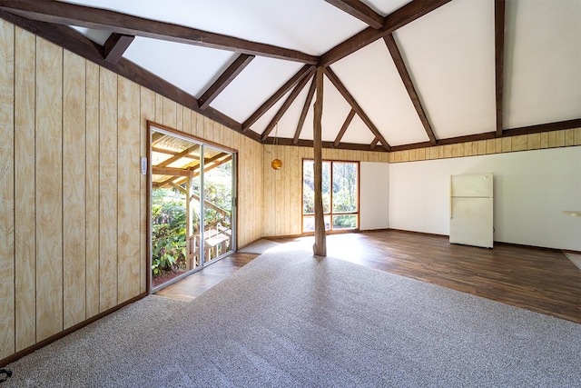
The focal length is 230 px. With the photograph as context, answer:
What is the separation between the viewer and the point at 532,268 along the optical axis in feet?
11.6

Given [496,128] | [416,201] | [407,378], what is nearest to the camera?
[407,378]

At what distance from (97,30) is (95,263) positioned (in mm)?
2172

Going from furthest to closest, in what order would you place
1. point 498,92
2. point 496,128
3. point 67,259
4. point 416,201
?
point 416,201 > point 496,128 > point 498,92 > point 67,259

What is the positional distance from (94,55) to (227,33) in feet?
4.50

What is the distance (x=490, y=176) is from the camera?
4.86 metres

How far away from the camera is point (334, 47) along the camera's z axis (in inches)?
144

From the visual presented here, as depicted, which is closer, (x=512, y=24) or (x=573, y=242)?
(x=512, y=24)

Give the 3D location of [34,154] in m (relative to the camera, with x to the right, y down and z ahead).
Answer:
(-1.95, -0.30, 1.73)

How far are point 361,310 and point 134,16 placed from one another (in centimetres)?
357

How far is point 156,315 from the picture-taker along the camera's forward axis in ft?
7.34

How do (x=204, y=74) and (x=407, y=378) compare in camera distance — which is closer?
(x=407, y=378)

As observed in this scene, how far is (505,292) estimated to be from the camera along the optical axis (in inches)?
107

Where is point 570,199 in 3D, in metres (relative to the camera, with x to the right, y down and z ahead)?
(5.35, 0.10, 4.32)

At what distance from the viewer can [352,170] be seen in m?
6.80

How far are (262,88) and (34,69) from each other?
2.97m

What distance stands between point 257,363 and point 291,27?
3.59 metres

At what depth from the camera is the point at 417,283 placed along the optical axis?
2.95m

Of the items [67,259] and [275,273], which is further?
[275,273]

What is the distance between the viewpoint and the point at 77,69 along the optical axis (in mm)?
1987

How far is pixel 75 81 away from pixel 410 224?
7.34 m

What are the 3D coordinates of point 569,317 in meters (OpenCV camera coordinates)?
(2.67, 1.18, 2.17)

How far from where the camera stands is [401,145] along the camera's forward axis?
678 centimetres
